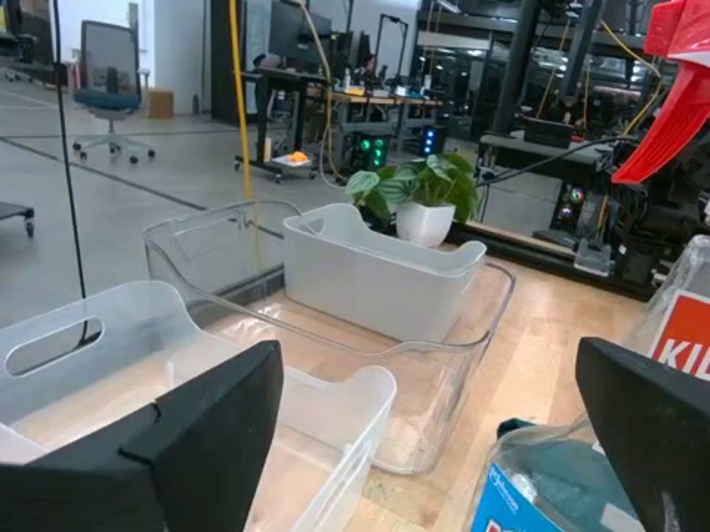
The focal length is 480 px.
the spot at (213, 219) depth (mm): 413
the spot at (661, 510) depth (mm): 76
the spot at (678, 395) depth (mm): 72
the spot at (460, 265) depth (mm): 575
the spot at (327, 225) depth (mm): 581
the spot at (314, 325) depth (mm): 477
